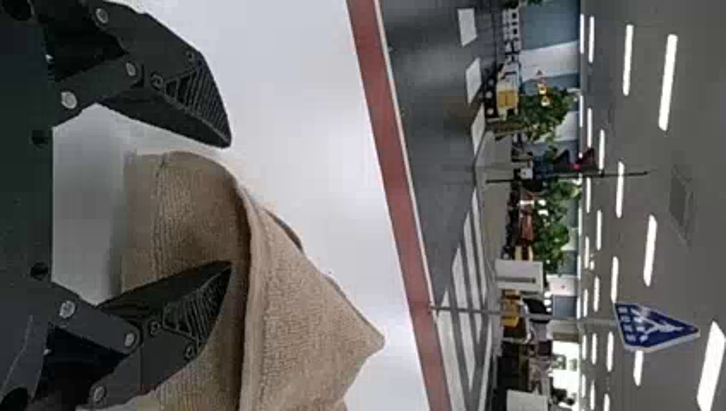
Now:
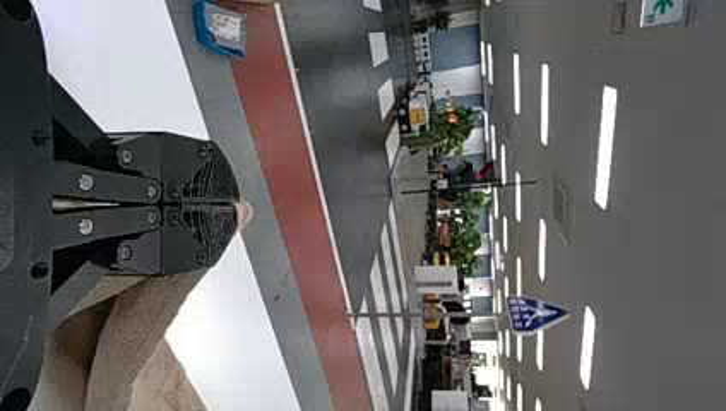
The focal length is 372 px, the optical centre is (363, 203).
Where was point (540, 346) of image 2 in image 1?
[639, 358]
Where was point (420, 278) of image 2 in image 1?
[501, 272]
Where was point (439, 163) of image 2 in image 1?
[524, 150]
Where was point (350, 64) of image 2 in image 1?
[436, 45]
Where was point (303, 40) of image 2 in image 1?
[395, 20]
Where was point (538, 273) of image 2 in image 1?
[642, 275]
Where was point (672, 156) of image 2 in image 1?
out of view
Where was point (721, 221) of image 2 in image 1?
out of view
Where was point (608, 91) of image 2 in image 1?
out of view
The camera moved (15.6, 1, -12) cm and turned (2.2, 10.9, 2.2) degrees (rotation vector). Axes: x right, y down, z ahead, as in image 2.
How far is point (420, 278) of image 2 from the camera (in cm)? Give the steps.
Same point in image 1: (501, 272)
Lens distortion: small
Corrected for the turn = (501, 272) rotated by (-2.2, -10.9, -2.2) degrees = (428, 279)
Disparity in x = 428 - 420 = 8 px, too small to triangulate
Depth ≈ 782.1 cm
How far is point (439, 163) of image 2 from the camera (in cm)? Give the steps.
Same point in image 1: (524, 150)
Lens distortion: small
Corrected for the turn = (524, 150) rotated by (-2.2, -10.9, -2.2) degrees = (443, 163)
Disparity in x = 443 - 439 = 4 px, too small to triangulate
Depth ≈ 1014.0 cm
